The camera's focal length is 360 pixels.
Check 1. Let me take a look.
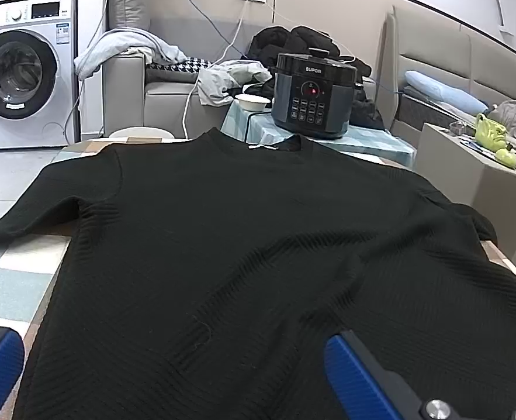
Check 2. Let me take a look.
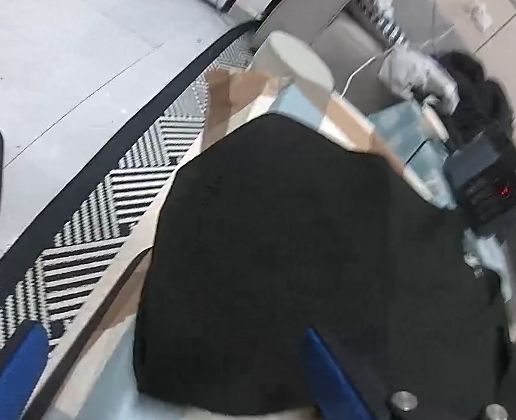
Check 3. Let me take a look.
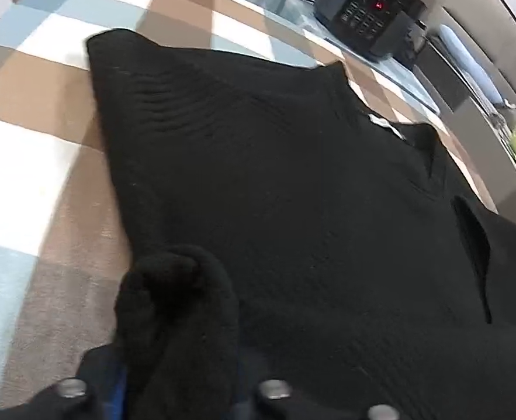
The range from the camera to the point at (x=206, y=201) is 20 centimetres.
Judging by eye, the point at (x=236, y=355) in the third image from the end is 29 centimetres from the camera.
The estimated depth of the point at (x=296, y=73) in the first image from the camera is 122 centimetres.
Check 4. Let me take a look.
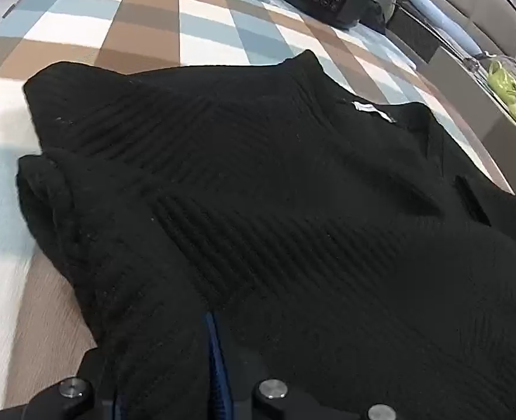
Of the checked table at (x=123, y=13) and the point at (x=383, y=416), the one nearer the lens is the point at (x=383, y=416).
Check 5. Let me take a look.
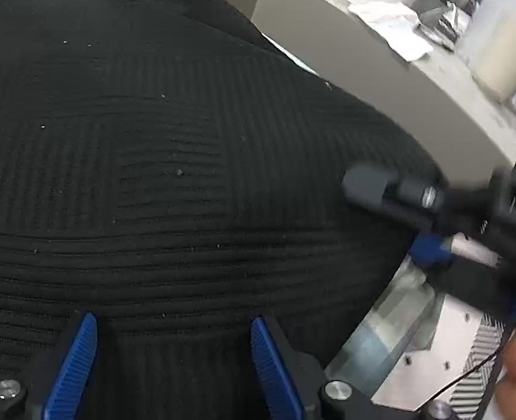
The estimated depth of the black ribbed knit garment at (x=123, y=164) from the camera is 14 centimetres.
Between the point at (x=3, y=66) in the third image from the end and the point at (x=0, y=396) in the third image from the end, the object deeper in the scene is the point at (x=3, y=66) in the third image from the end.
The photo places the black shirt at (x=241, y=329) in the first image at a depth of 32 centimetres.
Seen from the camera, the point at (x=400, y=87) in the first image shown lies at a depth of 306 centimetres.
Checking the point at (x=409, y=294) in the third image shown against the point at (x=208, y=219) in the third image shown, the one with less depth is the point at (x=208, y=219) in the third image shown.
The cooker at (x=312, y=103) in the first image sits 123 centimetres from the camera.
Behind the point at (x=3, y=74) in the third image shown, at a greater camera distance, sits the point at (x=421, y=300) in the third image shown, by 8 centimetres.
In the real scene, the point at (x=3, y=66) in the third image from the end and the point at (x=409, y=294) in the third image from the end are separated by 33 centimetres, point to point.
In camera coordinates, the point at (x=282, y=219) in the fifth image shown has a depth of 15 centimetres.
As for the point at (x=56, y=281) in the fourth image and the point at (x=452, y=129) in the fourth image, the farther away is the point at (x=452, y=129) in the fourth image.
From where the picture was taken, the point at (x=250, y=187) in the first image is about 57 centimetres away.
